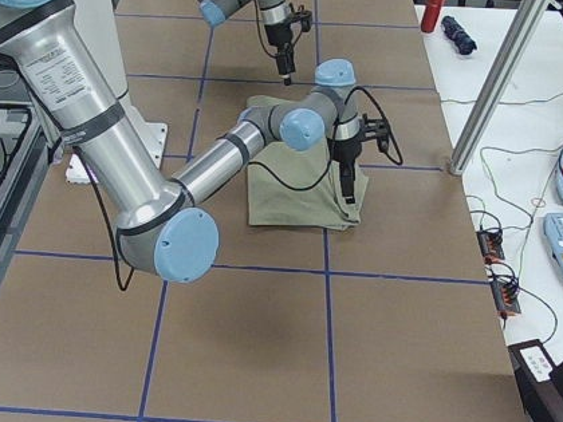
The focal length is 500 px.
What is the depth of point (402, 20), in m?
1.961
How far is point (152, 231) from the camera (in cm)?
72.4
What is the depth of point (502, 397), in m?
1.054
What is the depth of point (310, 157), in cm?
145.2
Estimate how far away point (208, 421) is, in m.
1.020
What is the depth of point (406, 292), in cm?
120.8
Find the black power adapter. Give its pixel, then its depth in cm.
(532, 362), 113.7 cm
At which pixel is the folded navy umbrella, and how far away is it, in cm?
(457, 34), 202.8 cm
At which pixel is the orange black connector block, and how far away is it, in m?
(489, 240), 1.381 m
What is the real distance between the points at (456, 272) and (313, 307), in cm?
38.2
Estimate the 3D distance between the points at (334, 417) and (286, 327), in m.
0.230
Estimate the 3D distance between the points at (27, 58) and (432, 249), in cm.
103.8
